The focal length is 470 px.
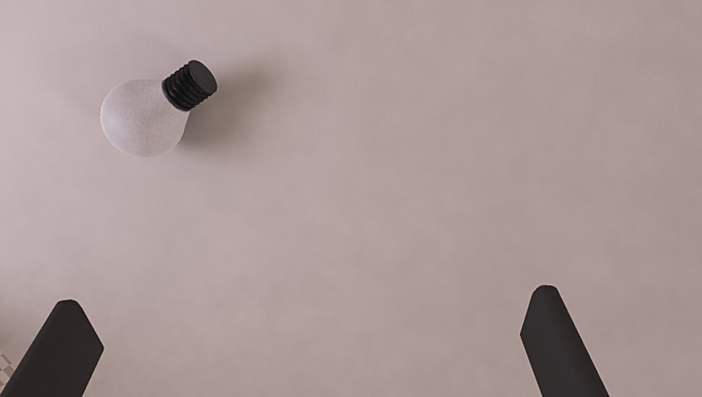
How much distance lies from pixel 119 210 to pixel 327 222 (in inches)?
4.67

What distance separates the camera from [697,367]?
22.2 cm

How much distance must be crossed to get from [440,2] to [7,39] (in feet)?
0.714

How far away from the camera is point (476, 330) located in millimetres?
239

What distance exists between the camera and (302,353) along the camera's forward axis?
266 mm

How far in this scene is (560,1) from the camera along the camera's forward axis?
0.185 m

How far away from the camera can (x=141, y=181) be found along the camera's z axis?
25.1 centimetres

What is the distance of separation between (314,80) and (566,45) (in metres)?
0.107

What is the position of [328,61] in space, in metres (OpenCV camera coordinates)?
(-0.010, -0.061, 0.211)

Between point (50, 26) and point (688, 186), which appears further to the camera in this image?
point (50, 26)

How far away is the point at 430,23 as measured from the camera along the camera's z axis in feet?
0.647

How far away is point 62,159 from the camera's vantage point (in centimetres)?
25.7

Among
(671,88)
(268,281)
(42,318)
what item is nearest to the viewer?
(671,88)

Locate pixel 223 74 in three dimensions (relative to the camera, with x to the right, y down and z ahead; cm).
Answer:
(-6.0, -5.9, 22.3)

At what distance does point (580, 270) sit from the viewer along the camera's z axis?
0.716ft

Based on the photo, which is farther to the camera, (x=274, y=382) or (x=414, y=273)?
(x=274, y=382)

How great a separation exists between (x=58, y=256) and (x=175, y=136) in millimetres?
130
